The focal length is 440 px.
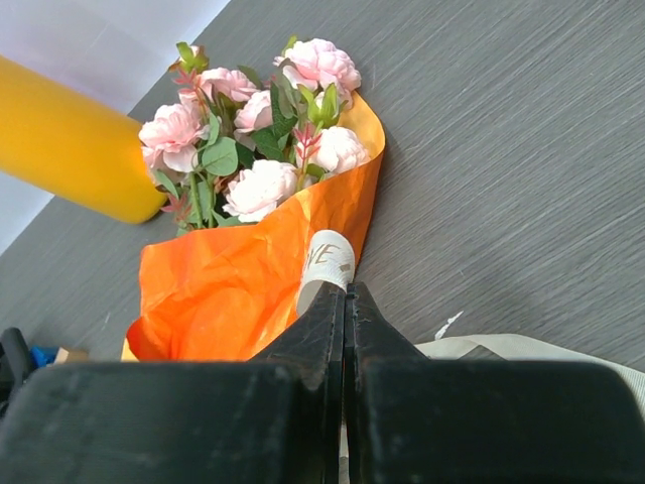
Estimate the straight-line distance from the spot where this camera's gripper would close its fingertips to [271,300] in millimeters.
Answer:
171

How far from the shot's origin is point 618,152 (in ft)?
0.83

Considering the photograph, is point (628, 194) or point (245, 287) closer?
point (628, 194)

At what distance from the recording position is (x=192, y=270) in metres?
0.37

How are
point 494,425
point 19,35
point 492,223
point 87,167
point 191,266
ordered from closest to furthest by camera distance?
point 494,425 → point 492,223 → point 191,266 → point 87,167 → point 19,35

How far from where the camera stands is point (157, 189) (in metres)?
0.49

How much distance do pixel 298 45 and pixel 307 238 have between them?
0.19m

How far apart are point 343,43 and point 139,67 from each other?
388 mm

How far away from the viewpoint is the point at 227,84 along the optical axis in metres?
0.41

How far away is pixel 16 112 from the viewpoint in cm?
41.8

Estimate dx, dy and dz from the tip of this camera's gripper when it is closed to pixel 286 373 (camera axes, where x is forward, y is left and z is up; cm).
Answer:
(-10.8, 1.2, 0.5)

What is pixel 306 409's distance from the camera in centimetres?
4.6

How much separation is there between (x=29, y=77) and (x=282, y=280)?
1.132ft

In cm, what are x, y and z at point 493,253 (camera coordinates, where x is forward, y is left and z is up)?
(28.2, -11.4, -0.8)

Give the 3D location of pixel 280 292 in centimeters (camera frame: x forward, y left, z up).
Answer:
(30.5, 2.8, -3.5)

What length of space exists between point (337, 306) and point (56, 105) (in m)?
0.45

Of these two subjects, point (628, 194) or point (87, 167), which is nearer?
point (628, 194)

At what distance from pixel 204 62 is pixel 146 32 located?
296mm

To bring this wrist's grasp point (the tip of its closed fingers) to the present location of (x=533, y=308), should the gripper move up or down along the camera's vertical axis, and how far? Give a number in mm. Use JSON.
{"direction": "down", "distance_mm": 23}

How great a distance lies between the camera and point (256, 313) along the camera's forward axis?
0.33 m

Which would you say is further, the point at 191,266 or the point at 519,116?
the point at 191,266

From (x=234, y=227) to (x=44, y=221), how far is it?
60.8cm

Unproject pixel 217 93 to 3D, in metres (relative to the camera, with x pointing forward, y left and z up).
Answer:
(0.403, 0.095, 0.135)

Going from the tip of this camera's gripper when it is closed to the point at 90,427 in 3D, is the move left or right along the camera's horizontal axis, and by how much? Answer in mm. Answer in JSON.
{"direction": "left", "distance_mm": 25}

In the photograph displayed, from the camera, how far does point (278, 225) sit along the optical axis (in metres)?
0.30

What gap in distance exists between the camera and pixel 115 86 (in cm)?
69.1

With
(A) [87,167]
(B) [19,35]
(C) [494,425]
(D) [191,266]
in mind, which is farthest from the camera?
(B) [19,35]
